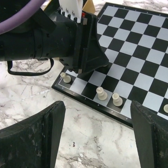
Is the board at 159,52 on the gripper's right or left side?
right
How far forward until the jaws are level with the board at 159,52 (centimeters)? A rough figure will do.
18 cm
